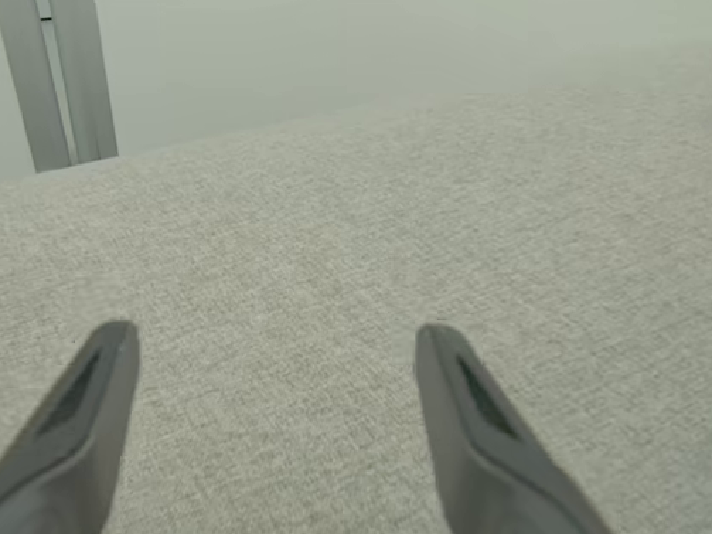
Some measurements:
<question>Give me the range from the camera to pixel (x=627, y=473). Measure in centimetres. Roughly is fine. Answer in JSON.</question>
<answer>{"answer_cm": 16}</answer>
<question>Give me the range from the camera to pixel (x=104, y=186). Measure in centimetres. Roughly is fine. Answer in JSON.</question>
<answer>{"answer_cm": 30}</answer>
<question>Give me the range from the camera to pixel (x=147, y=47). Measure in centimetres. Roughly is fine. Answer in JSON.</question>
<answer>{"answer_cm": 60}</answer>
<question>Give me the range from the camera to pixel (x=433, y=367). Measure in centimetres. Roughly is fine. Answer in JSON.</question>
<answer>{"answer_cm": 10}</answer>
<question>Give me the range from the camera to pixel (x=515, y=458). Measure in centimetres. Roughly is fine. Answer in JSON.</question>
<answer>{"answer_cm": 8}</answer>
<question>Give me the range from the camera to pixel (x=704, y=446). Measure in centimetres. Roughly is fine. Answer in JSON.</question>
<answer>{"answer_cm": 17}</answer>
